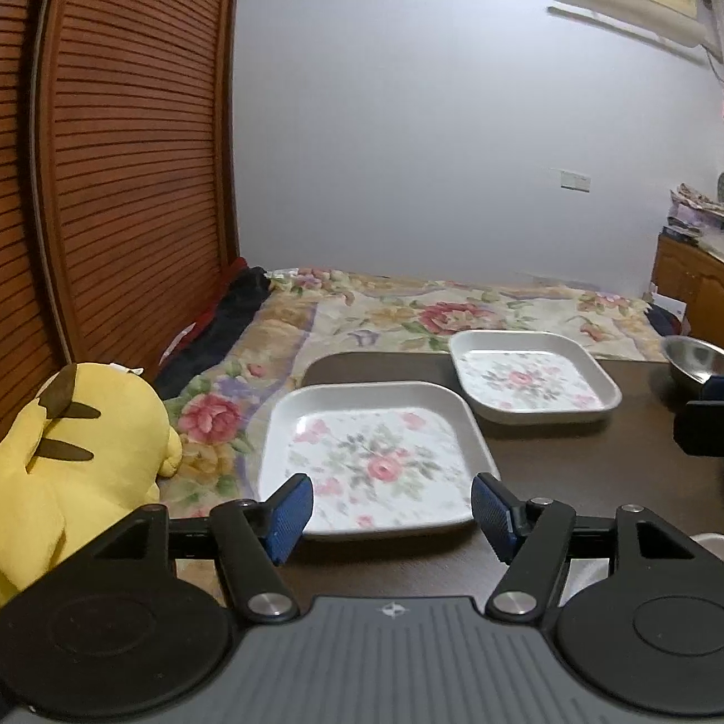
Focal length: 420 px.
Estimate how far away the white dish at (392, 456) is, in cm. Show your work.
Actual span ≈ 14.8 cm
Edges: (262, 462), (491, 456)
Span in the image = √((491 - 262)² + (462 - 456)²) = 229 px
Distance = focal length × actual span / span in the image = 420 × 14.8 / 229 = 27.1 cm
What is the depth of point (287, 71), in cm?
153.0
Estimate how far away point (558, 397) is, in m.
0.347
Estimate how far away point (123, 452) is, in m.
0.435
